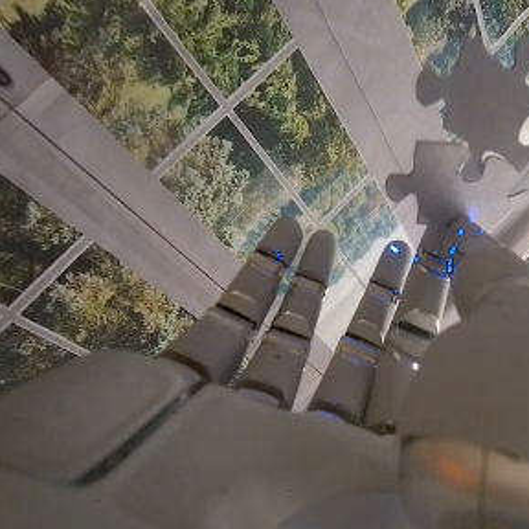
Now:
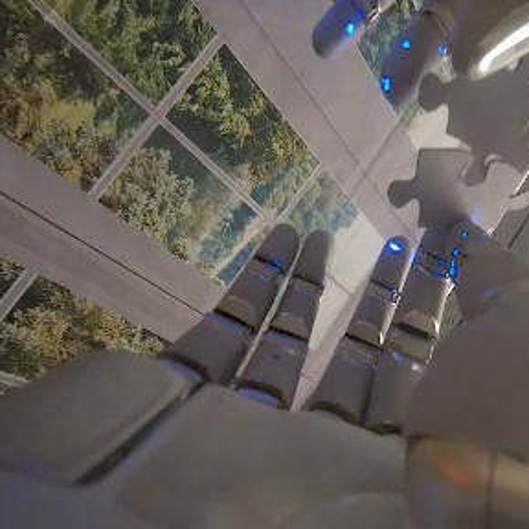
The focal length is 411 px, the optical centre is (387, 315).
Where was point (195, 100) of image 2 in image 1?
[263, 97]
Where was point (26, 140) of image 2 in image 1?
[104, 115]
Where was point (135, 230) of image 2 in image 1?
[188, 213]
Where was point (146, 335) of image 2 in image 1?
[182, 313]
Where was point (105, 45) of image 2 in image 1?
[189, 35]
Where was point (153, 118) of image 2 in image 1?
[221, 109]
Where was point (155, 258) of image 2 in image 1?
[202, 241]
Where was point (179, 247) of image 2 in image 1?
[226, 234]
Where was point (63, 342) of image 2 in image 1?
[105, 309]
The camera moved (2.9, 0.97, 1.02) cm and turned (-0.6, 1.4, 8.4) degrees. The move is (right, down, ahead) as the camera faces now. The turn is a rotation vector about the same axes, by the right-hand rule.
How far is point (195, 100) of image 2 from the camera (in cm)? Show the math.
Match in image 1: (263, 97)
Lens distortion: small, but non-square pixels can throw off triangulation
Estimated depth ≈ 49.6 cm
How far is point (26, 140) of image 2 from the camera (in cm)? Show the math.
Match in image 1: (104, 115)
Lens distortion: small, but non-square pixels can throw off triangulation
Estimated depth ≈ 41.5 cm
